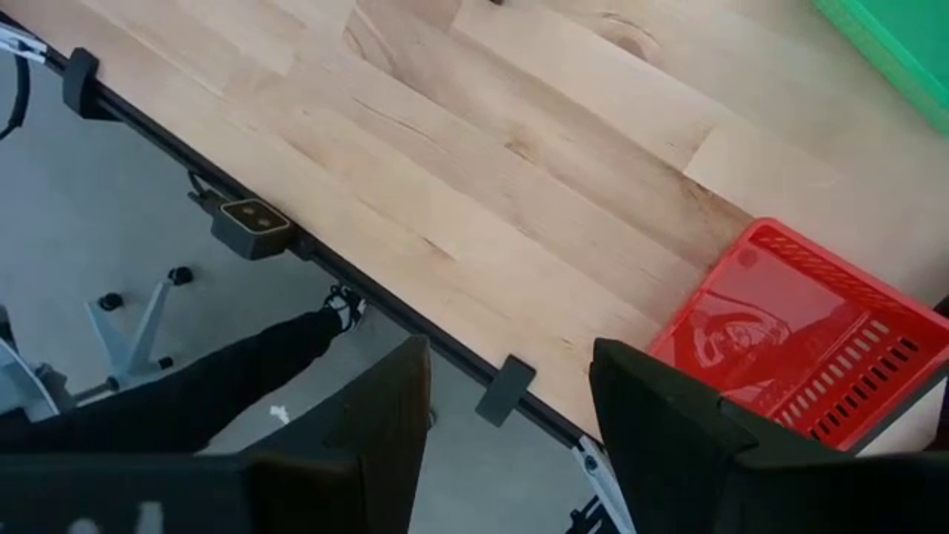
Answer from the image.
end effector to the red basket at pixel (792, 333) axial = 0.18 m
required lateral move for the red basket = Right
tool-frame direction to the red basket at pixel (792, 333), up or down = Down
